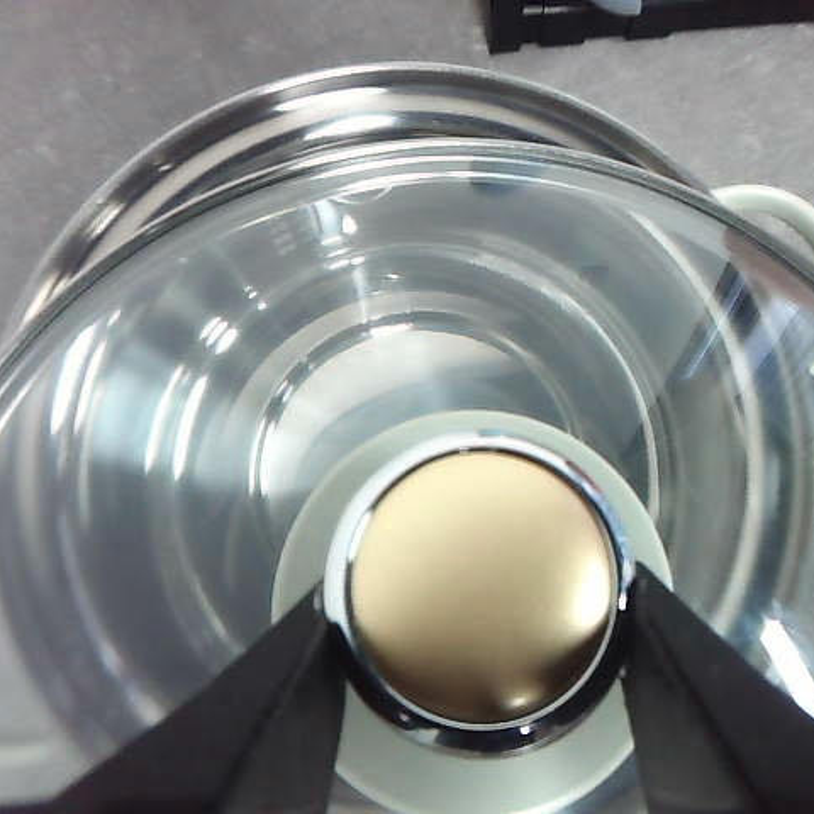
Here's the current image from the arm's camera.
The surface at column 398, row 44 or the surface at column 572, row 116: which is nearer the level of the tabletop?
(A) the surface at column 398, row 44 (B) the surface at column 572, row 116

A

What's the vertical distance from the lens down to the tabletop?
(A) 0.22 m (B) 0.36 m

B

